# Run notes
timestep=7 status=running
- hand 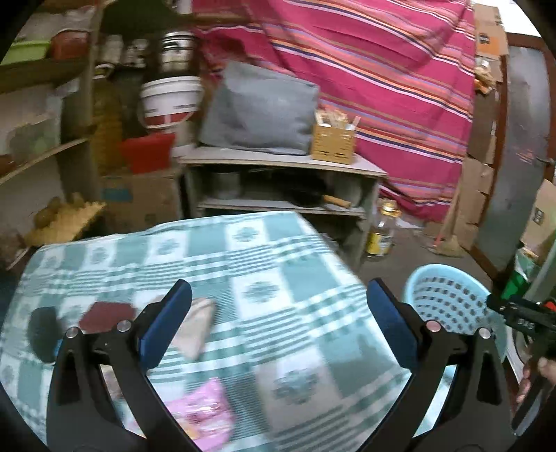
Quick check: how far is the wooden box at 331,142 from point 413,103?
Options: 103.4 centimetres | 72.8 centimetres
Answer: 72.8 centimetres
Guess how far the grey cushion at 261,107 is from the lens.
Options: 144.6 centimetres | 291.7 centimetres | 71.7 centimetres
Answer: 71.7 centimetres
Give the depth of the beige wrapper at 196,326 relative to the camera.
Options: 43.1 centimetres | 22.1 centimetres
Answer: 22.1 centimetres
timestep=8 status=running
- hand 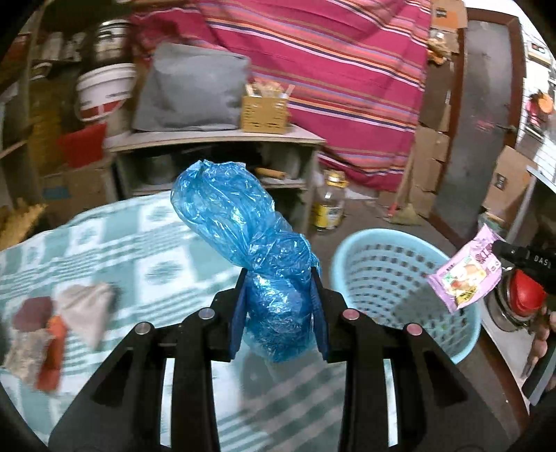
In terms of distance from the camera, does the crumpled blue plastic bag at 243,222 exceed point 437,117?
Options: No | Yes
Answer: No
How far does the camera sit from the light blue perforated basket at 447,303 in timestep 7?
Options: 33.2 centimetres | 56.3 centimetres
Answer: 33.2 centimetres
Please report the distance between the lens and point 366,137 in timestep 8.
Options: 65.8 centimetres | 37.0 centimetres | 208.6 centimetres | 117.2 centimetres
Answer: 117.2 centimetres
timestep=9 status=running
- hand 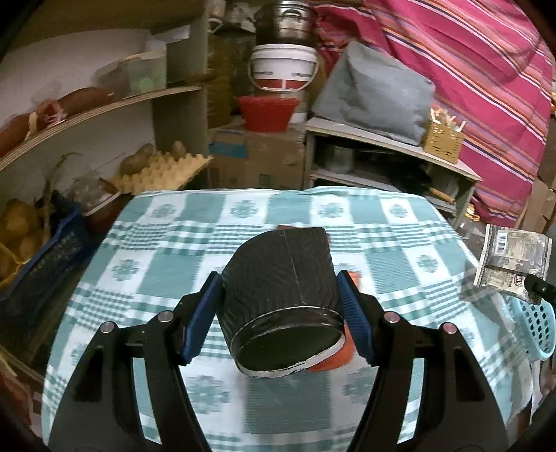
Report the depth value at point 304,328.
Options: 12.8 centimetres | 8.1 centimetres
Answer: 8.1 centimetres
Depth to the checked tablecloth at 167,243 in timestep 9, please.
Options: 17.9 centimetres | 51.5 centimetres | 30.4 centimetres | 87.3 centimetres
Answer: 30.4 centimetres
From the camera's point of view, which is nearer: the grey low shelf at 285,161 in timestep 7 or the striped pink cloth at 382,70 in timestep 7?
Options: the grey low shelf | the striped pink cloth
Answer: the grey low shelf
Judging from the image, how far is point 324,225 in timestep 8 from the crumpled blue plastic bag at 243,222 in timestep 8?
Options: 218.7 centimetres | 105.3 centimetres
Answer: 105.3 centimetres
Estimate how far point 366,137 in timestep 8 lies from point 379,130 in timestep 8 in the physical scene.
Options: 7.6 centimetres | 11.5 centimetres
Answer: 11.5 centimetres
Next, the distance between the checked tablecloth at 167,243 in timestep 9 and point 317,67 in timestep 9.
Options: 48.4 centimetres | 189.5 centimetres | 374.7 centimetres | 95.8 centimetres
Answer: 95.8 centimetres
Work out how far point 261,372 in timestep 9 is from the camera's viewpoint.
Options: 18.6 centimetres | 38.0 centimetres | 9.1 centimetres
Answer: 9.1 centimetres
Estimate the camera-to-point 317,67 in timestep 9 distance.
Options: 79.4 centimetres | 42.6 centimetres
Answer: 79.4 centimetres
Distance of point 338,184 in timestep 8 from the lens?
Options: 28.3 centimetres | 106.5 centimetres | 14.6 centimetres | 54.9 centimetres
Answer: 106.5 centimetres
